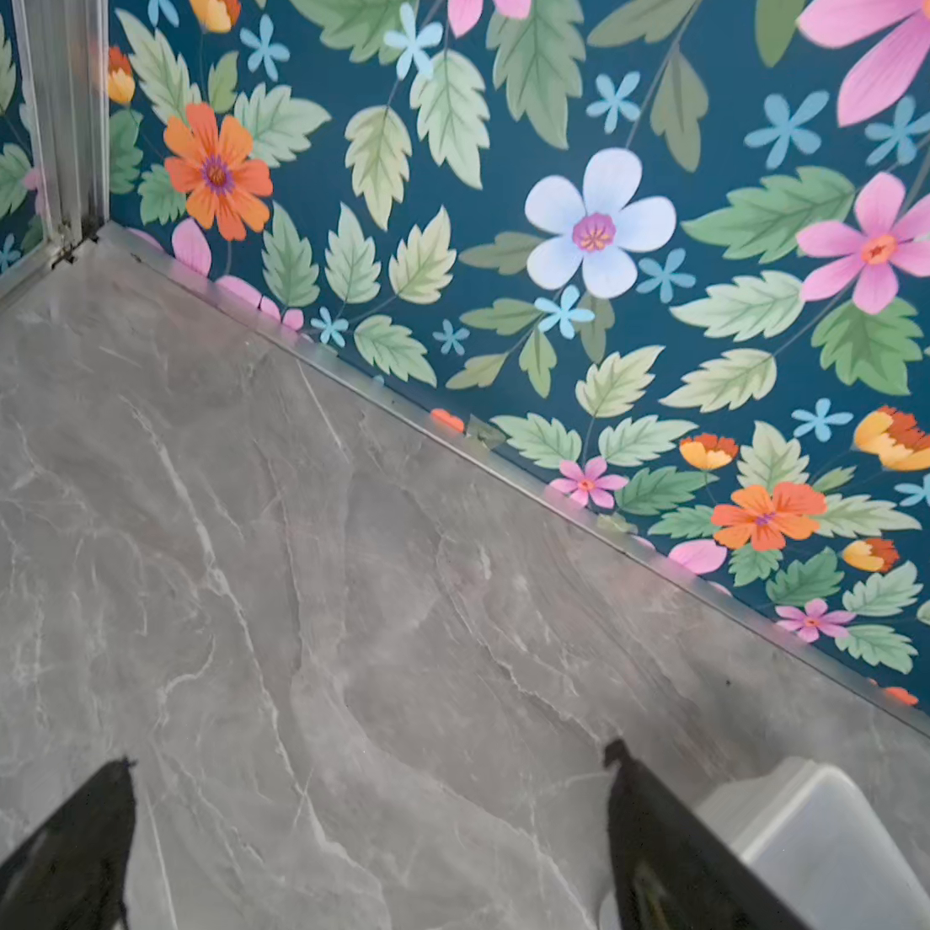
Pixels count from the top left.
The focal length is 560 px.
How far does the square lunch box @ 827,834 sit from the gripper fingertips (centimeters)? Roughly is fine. From the end effector fingertips to the square lunch box @ 827,834 it is 40 centimetres.
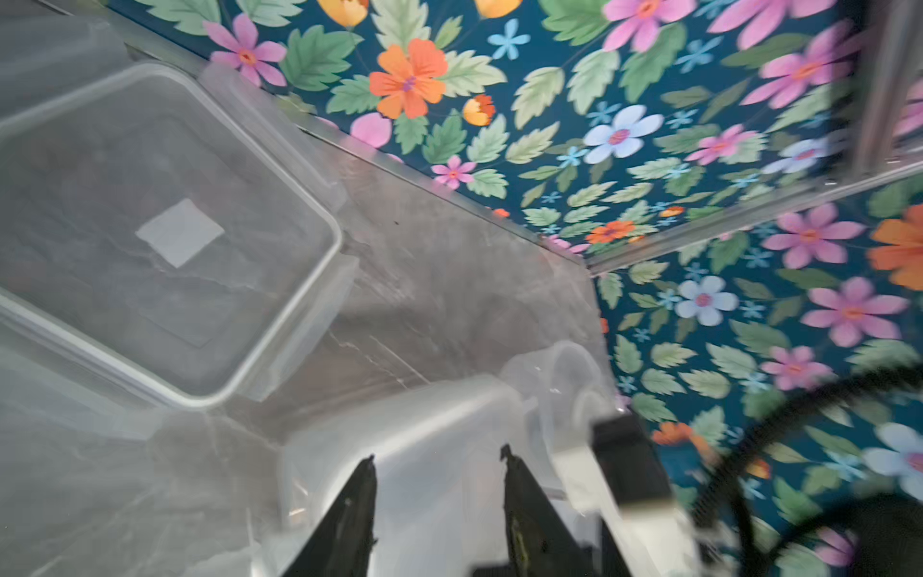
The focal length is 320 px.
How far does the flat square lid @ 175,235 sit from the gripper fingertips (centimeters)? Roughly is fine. From the end effector fingertips to the flat square lid @ 175,235 it is 23 centimetres.
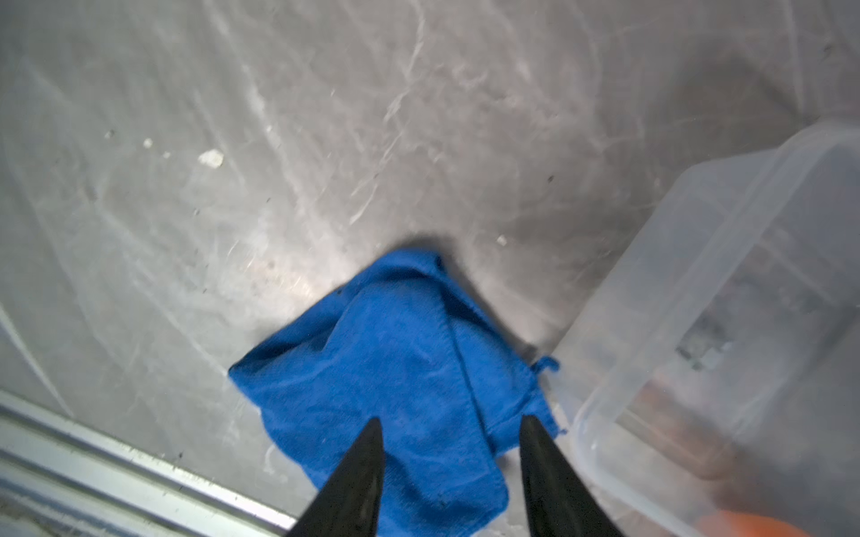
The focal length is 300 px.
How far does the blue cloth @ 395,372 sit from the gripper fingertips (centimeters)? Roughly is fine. From the end effector fingertips to the blue cloth it is 9 centimetres.
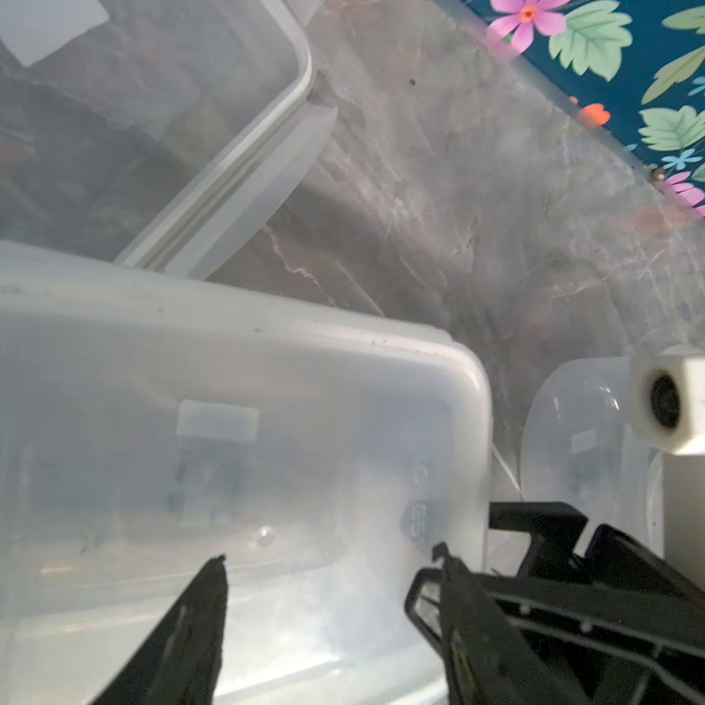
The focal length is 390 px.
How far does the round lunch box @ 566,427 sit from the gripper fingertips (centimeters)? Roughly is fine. From the end effector fingertips to the round lunch box @ 566,427 it is 27 centimetres.
